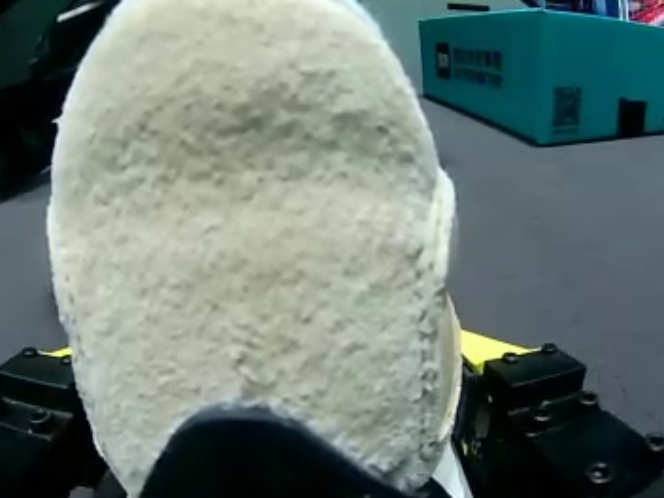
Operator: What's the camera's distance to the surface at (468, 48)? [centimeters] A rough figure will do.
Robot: 46 cm
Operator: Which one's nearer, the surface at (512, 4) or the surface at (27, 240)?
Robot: The surface at (27, 240)
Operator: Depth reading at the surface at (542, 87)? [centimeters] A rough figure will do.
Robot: 34 cm
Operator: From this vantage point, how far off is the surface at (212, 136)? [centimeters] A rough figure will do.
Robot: 5 cm
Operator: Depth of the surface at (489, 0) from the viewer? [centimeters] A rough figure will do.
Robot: 224 cm
